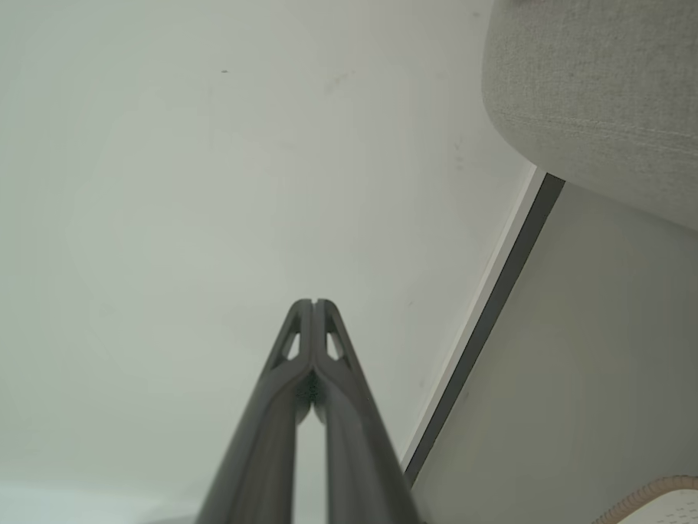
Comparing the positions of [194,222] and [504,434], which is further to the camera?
[504,434]

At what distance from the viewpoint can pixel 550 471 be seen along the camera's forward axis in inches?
23.95

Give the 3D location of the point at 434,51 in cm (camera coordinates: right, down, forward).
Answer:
(12.4, -30.9, 57.8)

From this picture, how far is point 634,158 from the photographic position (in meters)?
0.229

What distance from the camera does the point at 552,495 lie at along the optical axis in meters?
0.593

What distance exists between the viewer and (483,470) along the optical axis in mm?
762

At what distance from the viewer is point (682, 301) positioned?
47.6 centimetres

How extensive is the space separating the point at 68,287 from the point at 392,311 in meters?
0.617

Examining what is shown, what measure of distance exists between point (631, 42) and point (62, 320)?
866 mm

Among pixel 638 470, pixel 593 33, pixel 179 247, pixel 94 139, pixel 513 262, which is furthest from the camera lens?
pixel 513 262

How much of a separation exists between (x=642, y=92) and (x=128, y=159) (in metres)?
0.624

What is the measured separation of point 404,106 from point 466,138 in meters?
0.120

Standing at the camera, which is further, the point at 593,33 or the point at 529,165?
the point at 529,165

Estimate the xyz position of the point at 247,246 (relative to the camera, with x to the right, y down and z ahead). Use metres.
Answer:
(-0.181, -0.028, 0.660)

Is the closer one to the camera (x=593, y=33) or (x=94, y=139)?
(x=593, y=33)

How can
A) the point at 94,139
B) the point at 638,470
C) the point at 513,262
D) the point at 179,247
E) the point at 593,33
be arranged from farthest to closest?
the point at 513,262 → the point at 179,247 → the point at 94,139 → the point at 638,470 → the point at 593,33

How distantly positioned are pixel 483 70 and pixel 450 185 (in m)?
0.307

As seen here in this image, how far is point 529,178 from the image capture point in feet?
2.246

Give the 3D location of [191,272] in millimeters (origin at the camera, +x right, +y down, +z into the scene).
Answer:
(-289, 19, 667)

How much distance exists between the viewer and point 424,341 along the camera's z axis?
812 millimetres

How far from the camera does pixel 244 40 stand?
0.532 m

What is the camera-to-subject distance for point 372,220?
2.219 feet

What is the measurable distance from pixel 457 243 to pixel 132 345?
0.665 meters
